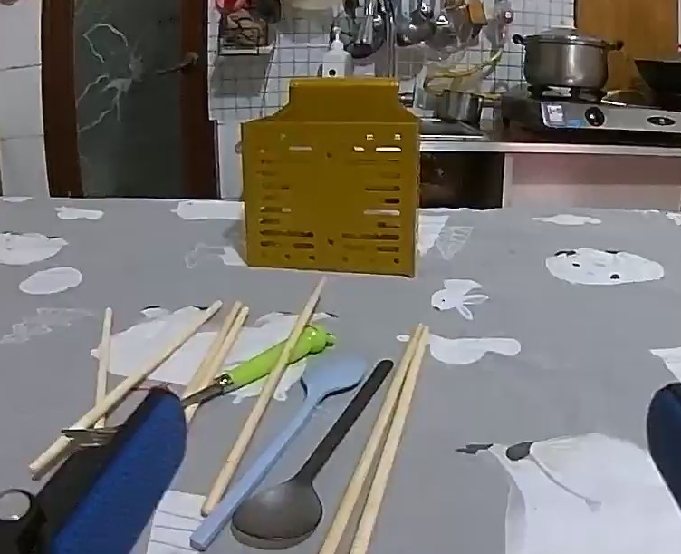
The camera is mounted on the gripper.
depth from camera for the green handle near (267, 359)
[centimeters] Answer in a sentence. Looking through the camera, the green handle near (267, 359) is about 33.1cm away.
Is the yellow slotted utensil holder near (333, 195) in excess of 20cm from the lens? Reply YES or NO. YES
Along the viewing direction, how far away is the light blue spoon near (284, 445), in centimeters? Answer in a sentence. The range from the camera to the light blue spoon near (284, 445) is 26.4cm.
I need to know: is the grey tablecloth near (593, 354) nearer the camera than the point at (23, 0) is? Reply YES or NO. YES
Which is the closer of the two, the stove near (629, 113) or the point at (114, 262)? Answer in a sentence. Of the stove near (629, 113) and the point at (114, 262), the shallower in depth is the point at (114, 262).
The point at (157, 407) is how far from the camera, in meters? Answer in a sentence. Along the camera's viewing axis, the point at (157, 407) is 0.100m out.
